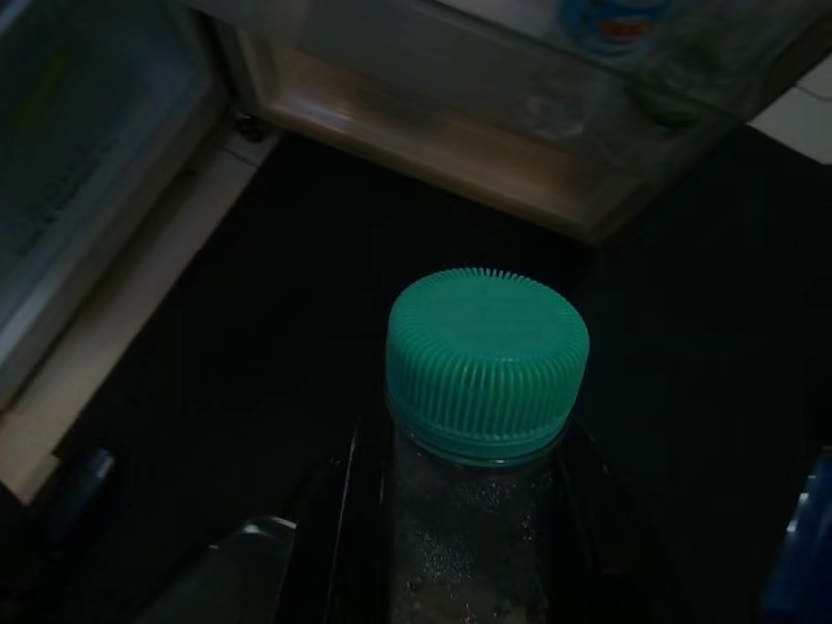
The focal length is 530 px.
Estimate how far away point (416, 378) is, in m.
0.069
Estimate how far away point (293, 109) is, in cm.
69.6
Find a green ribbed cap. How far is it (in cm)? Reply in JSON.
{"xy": [489, 347], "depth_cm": 6.8}
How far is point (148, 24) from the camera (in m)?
0.575
